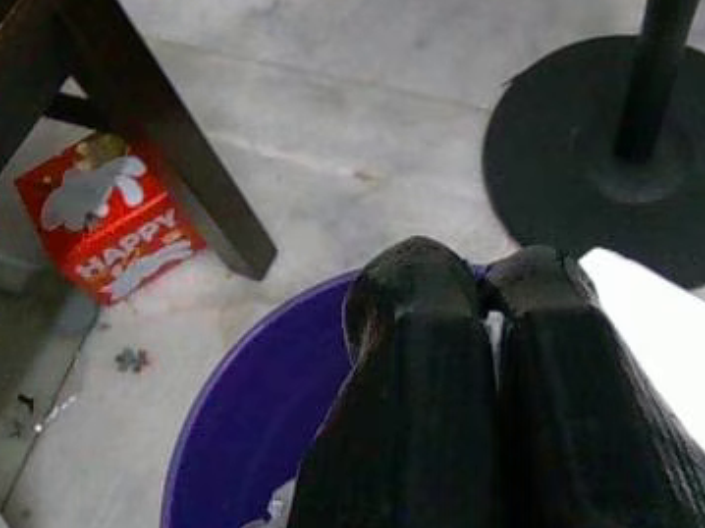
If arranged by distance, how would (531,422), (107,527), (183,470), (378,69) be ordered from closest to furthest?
(531,422)
(183,470)
(107,527)
(378,69)

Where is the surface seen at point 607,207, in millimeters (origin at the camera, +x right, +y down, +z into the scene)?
(241, -53, 740)

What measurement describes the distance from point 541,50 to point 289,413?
0.51 metres

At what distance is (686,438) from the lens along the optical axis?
0.06 metres

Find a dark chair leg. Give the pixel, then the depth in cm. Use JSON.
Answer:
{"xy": [152, 136], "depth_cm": 55.5}

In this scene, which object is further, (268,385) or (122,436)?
(122,436)

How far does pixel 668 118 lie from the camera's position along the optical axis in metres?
0.76

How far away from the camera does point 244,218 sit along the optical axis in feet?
2.35

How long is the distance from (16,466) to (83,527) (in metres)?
0.08

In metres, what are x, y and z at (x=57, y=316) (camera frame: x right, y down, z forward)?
(-0.284, 0.051, 0.798)

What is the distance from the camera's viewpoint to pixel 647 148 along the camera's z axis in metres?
0.72

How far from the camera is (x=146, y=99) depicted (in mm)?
528

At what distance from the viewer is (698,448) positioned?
0.212ft

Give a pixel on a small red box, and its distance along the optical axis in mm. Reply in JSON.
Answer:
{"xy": [112, 207], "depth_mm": 712}

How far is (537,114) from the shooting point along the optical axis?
79.1 centimetres

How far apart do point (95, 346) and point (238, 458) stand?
1.212ft

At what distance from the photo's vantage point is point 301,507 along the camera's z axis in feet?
0.21

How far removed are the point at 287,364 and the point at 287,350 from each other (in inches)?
0.52

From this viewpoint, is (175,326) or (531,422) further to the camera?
(175,326)
